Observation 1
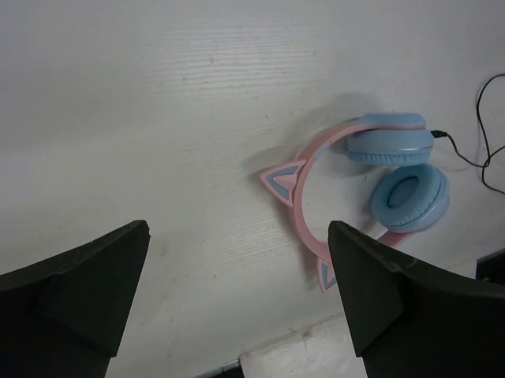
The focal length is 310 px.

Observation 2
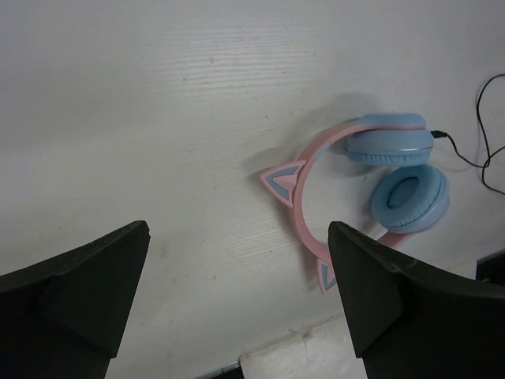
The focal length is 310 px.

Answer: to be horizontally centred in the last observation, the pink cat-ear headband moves left.
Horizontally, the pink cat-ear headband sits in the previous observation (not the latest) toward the right.
